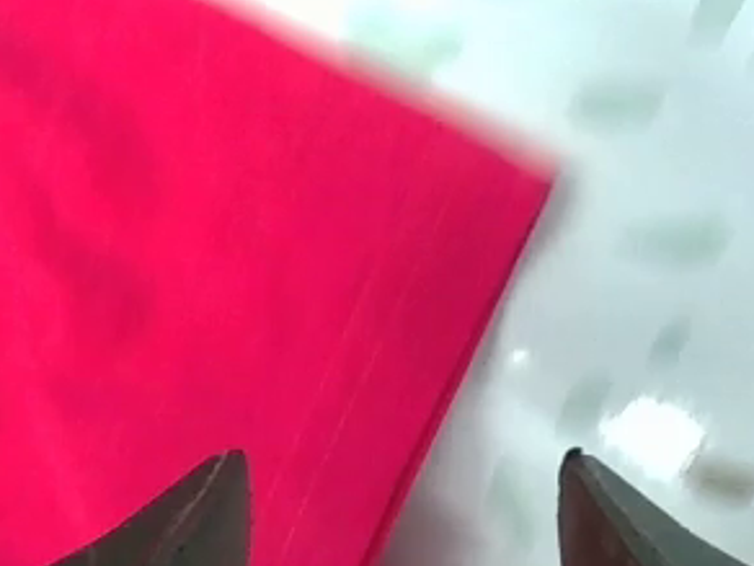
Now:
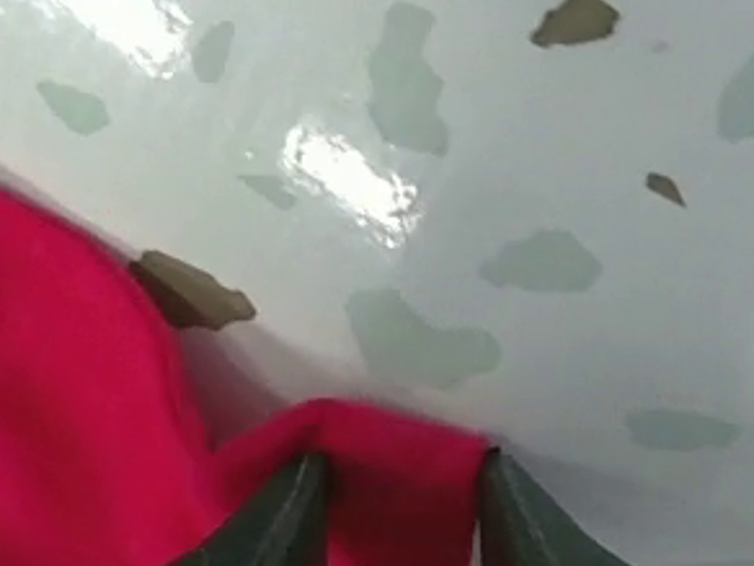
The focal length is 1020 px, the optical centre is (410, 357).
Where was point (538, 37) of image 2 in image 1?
out of view
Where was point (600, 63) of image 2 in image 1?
out of view
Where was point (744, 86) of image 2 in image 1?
out of view
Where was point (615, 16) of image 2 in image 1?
out of view
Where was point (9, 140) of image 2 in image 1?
out of view
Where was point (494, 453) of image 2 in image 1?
on the gripper
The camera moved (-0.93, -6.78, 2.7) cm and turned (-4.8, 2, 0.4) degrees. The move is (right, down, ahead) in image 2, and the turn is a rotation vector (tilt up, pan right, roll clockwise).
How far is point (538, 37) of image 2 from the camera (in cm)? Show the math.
Same point in image 1: out of view, so can't triangulate
Depth by eye ≈ 12.4 cm
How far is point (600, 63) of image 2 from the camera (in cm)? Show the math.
Same point in image 1: out of view, so can't triangulate
Depth by eye ≈ 12.4 cm
